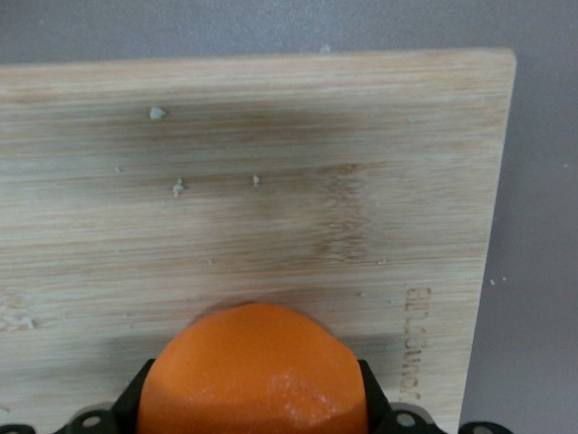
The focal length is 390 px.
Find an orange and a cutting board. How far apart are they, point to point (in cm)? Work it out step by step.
Orange: pixel (253, 387), depth ≈ 11.0 cm
Cutting board: pixel (322, 185), depth ≈ 13.3 cm
Difference across the image ≈ 6.3 cm
Depth difference = 13.3 - 11.0 = 2.3 cm
Total distance = sqrt(difference across the image^2 + depth difference^2) = sqrt(6.3^2 + 2.3^2) = 6.7 cm
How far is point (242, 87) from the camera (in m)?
0.121
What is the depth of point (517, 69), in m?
0.137
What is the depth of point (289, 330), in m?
0.131
